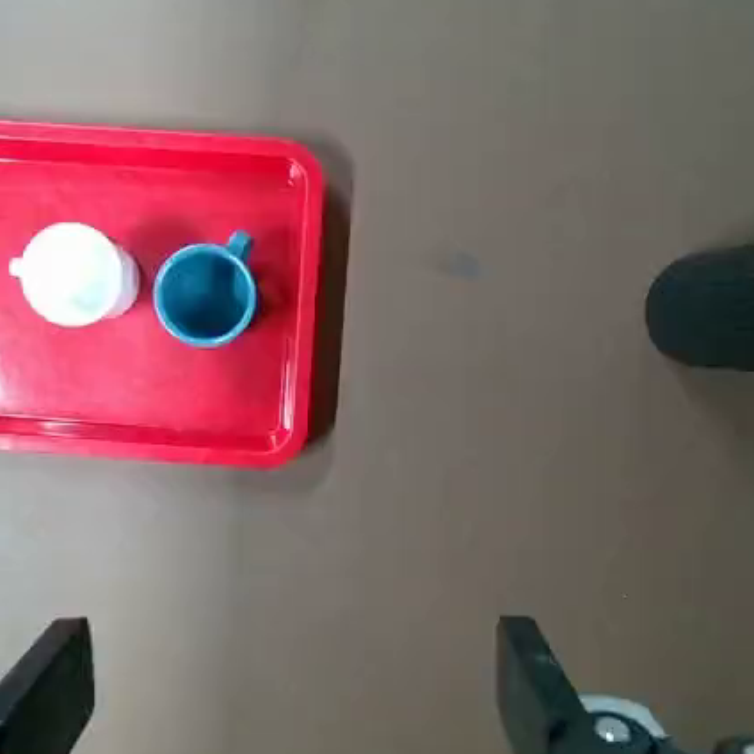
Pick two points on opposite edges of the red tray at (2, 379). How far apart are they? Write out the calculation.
Physical size ≈ 26.1 cm
Edge pixels: (97, 453), (120, 129)
Apparent size = sqrt((120 - 97)^2 + (453 - 129)^2) = 325 px
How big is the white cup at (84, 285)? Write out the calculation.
Physical size ≈ 8.4 cm
Edge pixels: (35, 236), (114, 315)
Apparent size = sqrt((114 - 35)^2 + (315 - 236)^2) = 112 px
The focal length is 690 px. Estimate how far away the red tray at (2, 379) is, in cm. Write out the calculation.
Depth = focal length * physical size / apparent size = 690 * 26.1 / 325 = 55.4 cm
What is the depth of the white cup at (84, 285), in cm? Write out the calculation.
Depth = focal length * physical size / apparent size = 690 * 8.4 / 112 = 51.8 cm
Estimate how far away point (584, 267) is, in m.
0.577
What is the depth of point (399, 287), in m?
0.579
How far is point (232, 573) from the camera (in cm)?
60.1
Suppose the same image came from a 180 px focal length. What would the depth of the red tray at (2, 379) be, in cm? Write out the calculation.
Depth = focal length * physical size / apparent size = 180 * 26.1 / 325 = 14.5 cm
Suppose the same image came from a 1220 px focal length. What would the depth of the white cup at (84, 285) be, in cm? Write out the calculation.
Depth = focal length * physical size / apparent size = 1220 * 8.4 / 112 = 91.5 cm
